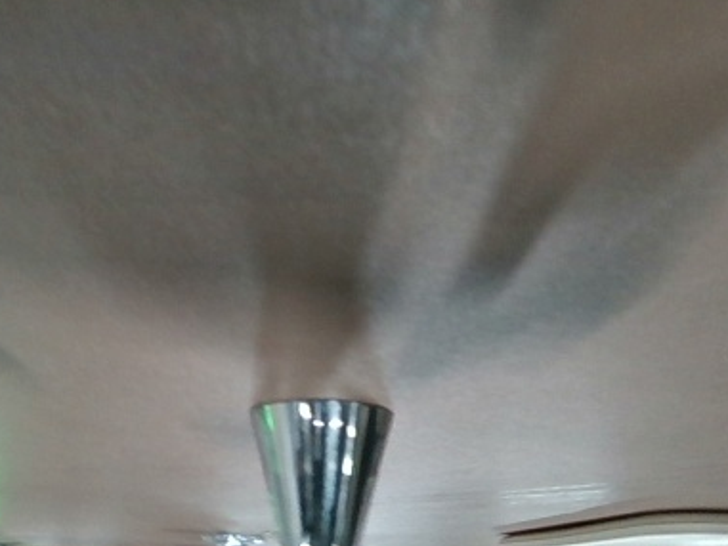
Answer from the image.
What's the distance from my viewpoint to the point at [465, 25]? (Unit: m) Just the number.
0.065

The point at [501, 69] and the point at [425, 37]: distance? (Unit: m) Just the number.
0.009

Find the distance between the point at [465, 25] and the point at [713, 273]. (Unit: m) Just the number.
0.069

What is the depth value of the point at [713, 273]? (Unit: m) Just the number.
0.115

